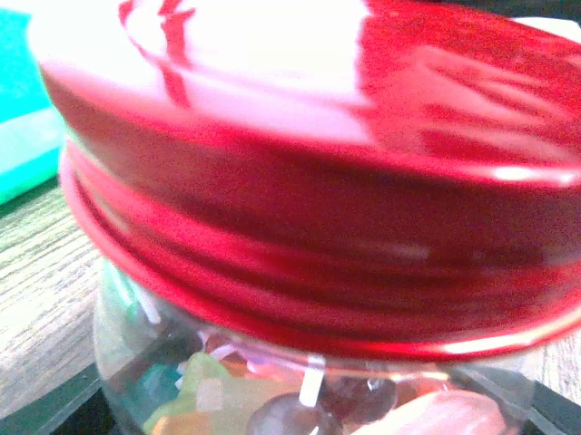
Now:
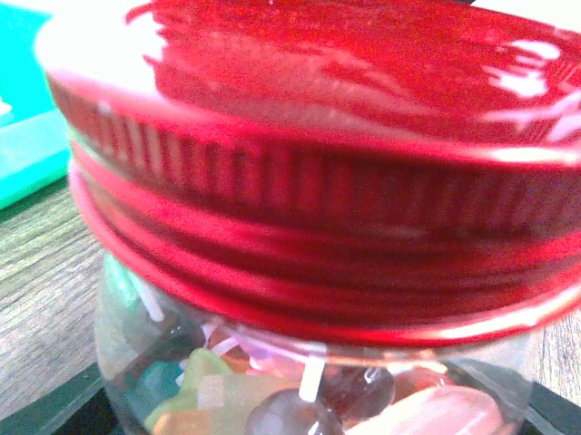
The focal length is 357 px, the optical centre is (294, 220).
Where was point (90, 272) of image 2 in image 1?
[59, 288]
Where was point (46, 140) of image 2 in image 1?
[16, 148]
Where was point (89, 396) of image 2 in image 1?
on the gripper
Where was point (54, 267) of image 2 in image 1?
[21, 283]
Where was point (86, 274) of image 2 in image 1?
[55, 290]
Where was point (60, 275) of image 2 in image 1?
[27, 291]
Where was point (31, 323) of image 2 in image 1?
out of view
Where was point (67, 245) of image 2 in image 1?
[38, 258]
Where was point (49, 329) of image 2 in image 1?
[9, 352]
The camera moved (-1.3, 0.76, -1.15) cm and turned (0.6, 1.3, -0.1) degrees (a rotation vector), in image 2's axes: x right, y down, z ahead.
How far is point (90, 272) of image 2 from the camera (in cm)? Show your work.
Match in image 1: (59, 288)
Lens distortion: small
With the camera's turn undone = (59, 288) rotated by (-0.6, -1.3, 0.1) degrees = (47, 293)
Disparity in x = 47 - 90 = -43 px
Pixels from centre = 47 - 294 = -247 px
Depth = (focal length · move right - pixels from centre · move ahead) / disparity = (357 · (-1.3) - (-247) · (-1.15)) / (-43) = (-464.1 - 284.05) / (-43) = -748.15 / (-43) = 17.4 cm
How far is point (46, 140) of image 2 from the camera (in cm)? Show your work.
Match in image 1: (16, 148)
Lens distortion: small
With the camera's turn undone = (16, 148) rotated by (-0.6, -1.3, 0.1) degrees = (3, 150)
Disparity in x = 3 - 46 = -43 px
Pixels from centre = 3 - 294 = -291 px
Depth = (focal length · move right - pixels from centre · move ahead) / disparity = (357 · (-1.3) - (-291) · (-1.15)) / (-43) = (-464.1 - 334.65) / (-43) = -798.75 / (-43) = 18.6 cm
